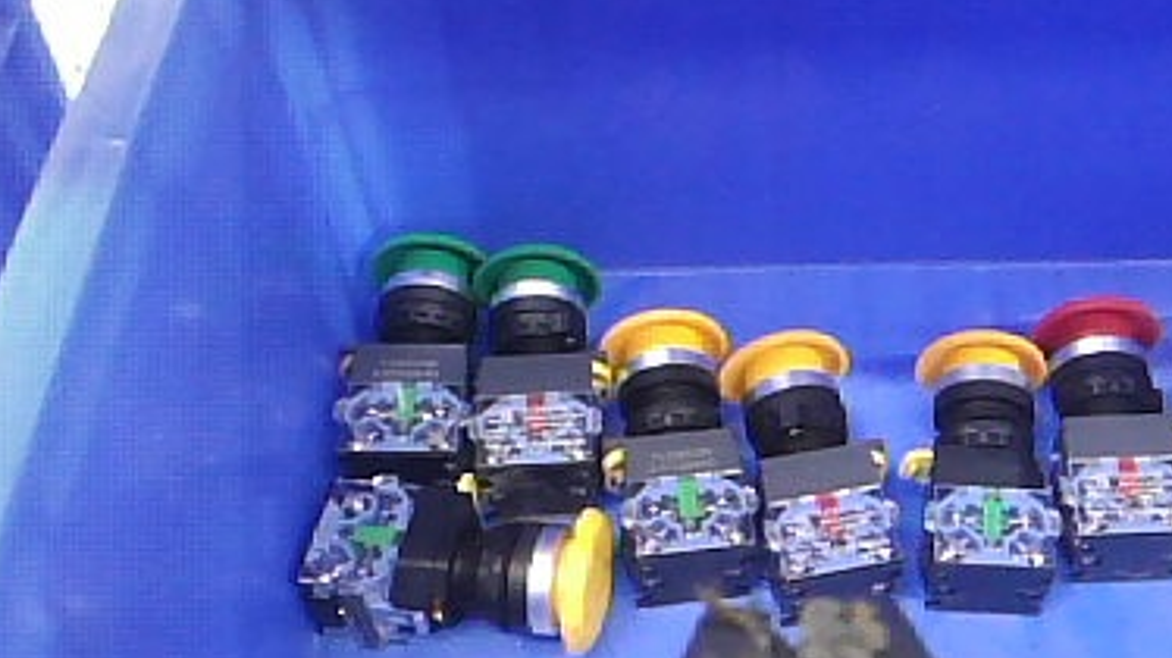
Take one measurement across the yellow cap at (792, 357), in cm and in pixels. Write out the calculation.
True size ≈ 3.5 cm
Edge pixels: (721, 375), (840, 346)
Size in the image = √((840 - 721)² + (375 - 346)²) = 122 px
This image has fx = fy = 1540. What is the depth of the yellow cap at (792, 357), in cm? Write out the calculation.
Distance = focal length · true size / size in the image = 1540 · 3.5 / 122 = 44.2 cm
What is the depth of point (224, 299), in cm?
35.4
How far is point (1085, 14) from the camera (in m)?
0.423
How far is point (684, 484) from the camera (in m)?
0.413
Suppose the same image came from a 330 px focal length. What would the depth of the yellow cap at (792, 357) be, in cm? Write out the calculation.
Distance = focal length · true size / size in the image = 330 · 3.5 / 122 = 9.5 cm
